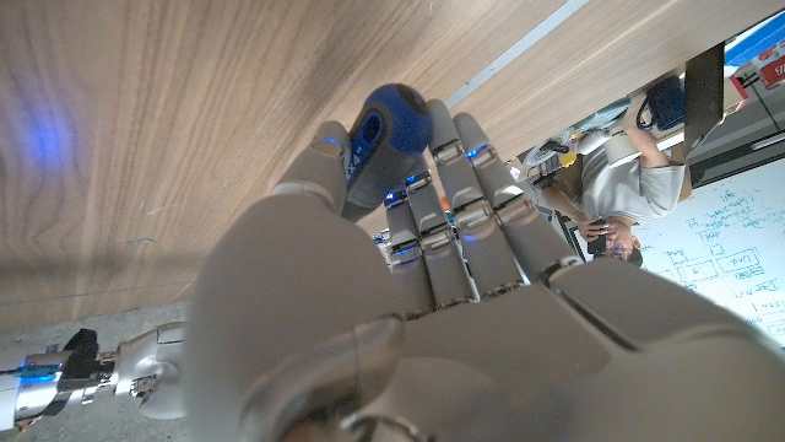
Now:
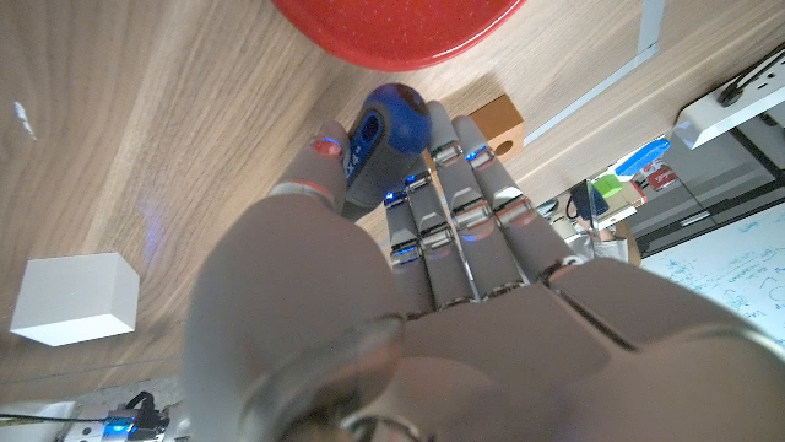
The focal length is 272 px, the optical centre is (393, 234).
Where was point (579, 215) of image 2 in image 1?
[654, 123]
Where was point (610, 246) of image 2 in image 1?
[662, 173]
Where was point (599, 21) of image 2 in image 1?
out of view
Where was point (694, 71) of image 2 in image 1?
out of view
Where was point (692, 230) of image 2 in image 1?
[762, 155]
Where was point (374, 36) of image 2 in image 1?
out of view
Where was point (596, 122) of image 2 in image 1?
out of view
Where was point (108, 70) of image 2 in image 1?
out of view
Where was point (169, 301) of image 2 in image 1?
[93, 209]
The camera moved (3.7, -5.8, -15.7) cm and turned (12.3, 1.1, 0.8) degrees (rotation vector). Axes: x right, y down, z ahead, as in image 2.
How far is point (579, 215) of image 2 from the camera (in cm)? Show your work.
Match in image 1: (654, 123)
Lens distortion: small, but non-square pixels can throw off triangulation
Depth ~ 93.3 cm
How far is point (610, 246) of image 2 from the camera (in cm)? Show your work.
Match in image 1: (662, 173)
Lens distortion: small
Corrected for the turn = (662, 173) rotated by (-12.3, -1.1, -0.8) degrees = (645, 229)
Disparity in x = 645 - 610 = 35 px
Pixels from centre = 645 - 393 = 252 px
Depth = (focal length * move right - pixels from centre * move ahead) / disparity = (272 * 3.7 - 252 * (-15.7)) / 35 = (1006.4 - (-3956.4)) / 35 = 4962.8 / 35 = 141.8 cm
